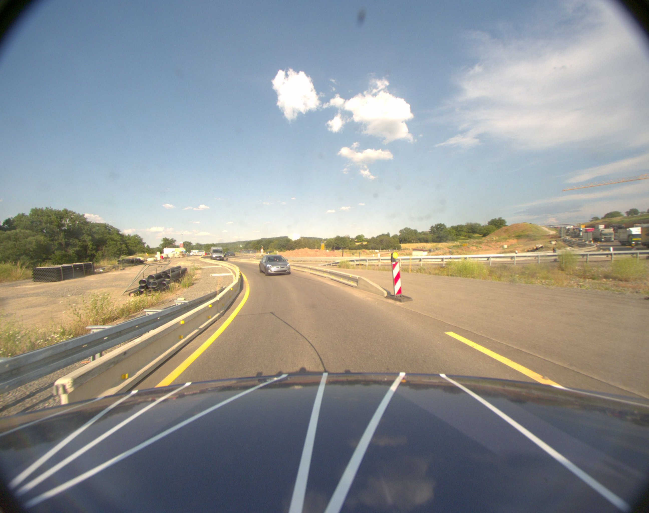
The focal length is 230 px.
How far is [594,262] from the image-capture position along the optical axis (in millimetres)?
20484

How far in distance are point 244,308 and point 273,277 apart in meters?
8.42

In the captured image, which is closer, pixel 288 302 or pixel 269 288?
pixel 288 302

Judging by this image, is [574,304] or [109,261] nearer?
[574,304]

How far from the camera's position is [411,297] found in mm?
7879

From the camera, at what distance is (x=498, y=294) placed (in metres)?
7.59

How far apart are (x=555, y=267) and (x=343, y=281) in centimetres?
2023

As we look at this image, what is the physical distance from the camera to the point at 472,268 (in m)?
13.8

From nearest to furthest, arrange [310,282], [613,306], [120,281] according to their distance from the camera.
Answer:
[613,306], [310,282], [120,281]

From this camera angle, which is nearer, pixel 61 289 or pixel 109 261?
pixel 61 289

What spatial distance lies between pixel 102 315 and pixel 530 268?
22828 millimetres

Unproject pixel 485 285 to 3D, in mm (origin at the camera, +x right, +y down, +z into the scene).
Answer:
(6454, 1061, 9186)

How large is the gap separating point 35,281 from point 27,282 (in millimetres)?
1426

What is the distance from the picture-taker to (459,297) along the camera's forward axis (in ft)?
24.6

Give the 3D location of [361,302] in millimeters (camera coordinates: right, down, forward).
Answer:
(1198, 1447, 7640)

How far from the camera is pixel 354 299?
797 cm

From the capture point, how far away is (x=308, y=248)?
78.3 meters

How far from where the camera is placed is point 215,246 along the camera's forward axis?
4248cm

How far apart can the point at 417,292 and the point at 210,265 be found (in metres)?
27.5

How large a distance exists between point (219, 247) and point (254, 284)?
33.6 meters

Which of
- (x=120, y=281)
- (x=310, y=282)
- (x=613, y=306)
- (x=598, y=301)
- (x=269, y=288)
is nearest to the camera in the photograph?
(x=613, y=306)

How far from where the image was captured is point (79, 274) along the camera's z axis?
19205 millimetres

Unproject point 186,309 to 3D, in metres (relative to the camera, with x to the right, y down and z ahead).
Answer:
(-3.63, 1.33, 5.96)
